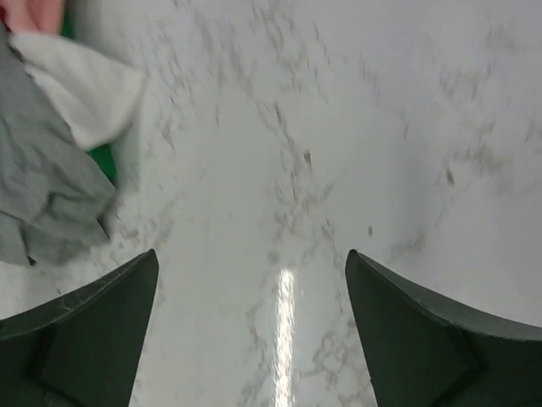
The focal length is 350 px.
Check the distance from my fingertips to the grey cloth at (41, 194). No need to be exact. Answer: 13 inches
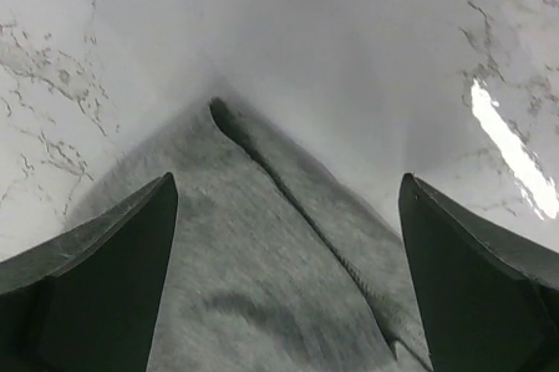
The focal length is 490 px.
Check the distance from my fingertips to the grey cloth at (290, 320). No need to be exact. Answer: 3 inches
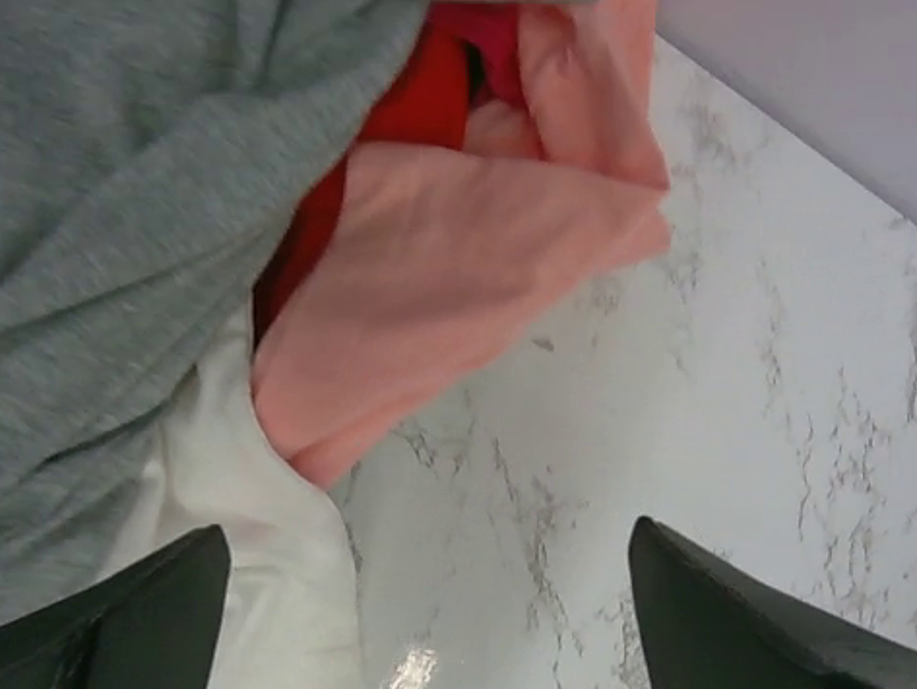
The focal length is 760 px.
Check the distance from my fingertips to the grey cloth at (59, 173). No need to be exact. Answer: 7 inches
